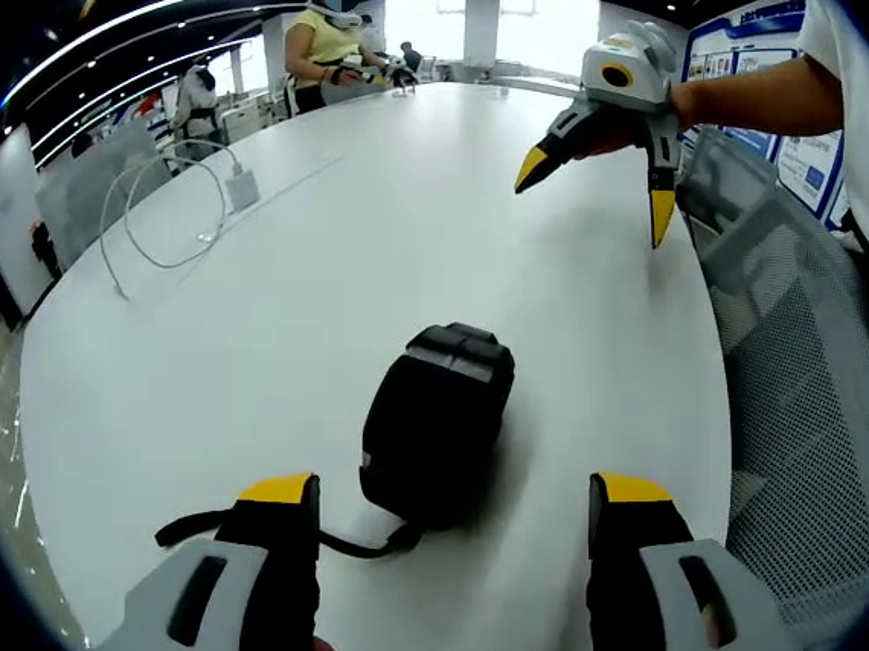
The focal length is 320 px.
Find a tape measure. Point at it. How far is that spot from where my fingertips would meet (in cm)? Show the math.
Where the fingertips would meet: pixel (475, 481), depth ≈ 11.6 cm
Tape measure: pixel (438, 439), depth ≈ 10.0 cm
Ahead = object depth − fingertip depth = 10.0 − 11.6 = -1.6 cm
Right of the fingertips ≈ -1.3 cm
Down from the fingertips ≈ -2.3 cm
Straight-line distance = √(ahead² + right² + down²) = √((-1.6)² + (-1.3)² + (-2.3)²) = 3.1 cm
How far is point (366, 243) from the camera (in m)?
0.311
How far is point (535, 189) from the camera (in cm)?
41.9
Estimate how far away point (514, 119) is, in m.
0.774
